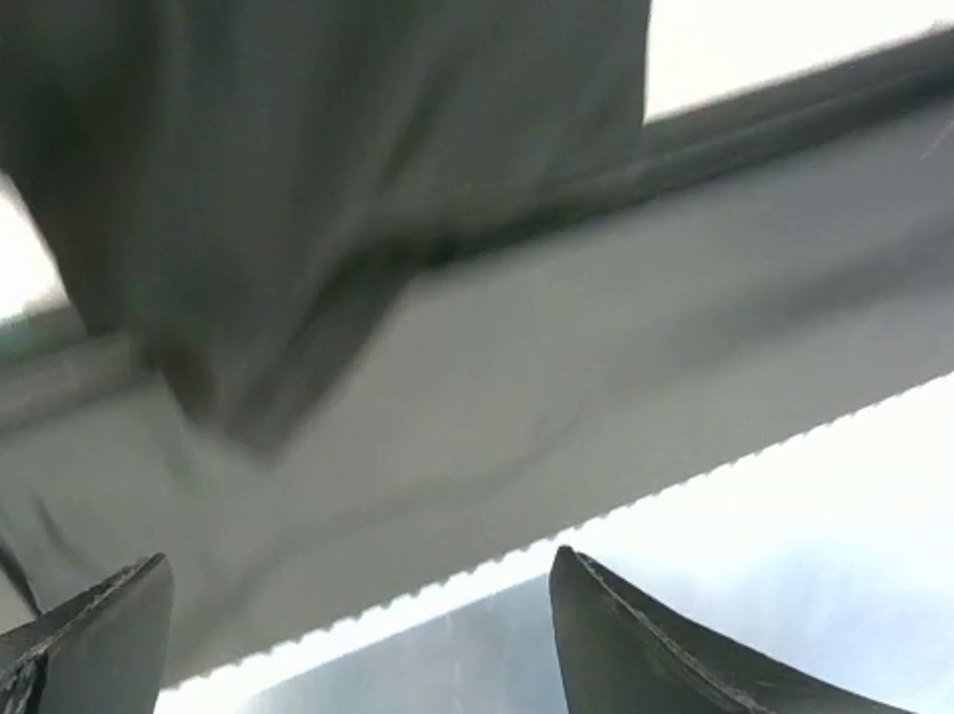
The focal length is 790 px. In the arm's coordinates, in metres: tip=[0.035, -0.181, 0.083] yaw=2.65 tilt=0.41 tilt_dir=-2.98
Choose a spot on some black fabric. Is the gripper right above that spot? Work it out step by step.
Black fabric: at (239, 166)
Where the gripper would land: (259, 381)
Error right in the picture ~ -0.001 m
Error up in the picture ~ 0.057 m
Picture right, in the arm's axes = (cos(yaw), sin(yaw)) = (cos(2.65), sin(2.65)) = (-0.882, 0.472)
Picture up, in the arm's axes = (-sin(yaw), cos(yaw)) = (-0.472, -0.882)
Move = error right * picture right + error up * picture up = -0.001 * (-0.882, 0.472) + 0.057 * (-0.472, -0.882) = (-0.026, -0.051) m
New position = tip + move = (0.035, -0.181) + (-0.026, -0.051) = (0.009, -0.232) m
Length of the move = sqrt((-0.026)**2 + (-0.051)**2) = 0.057 m
Lined up (within 0.02 m)? 0.057 >= 0.02, so no
